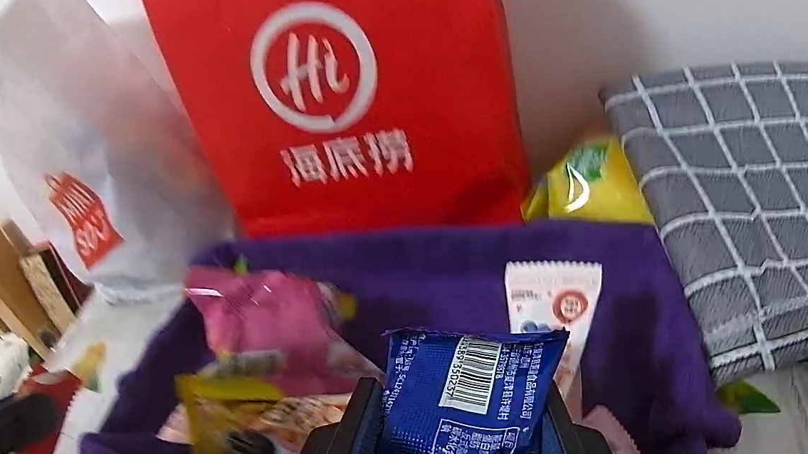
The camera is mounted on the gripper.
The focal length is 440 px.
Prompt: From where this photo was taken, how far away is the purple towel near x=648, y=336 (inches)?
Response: 8.0 in

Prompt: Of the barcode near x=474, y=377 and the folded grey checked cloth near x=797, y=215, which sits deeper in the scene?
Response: The folded grey checked cloth

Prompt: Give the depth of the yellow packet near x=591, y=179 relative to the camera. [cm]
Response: 27.9 cm

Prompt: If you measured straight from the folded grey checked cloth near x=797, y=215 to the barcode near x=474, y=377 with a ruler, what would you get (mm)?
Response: 253 mm

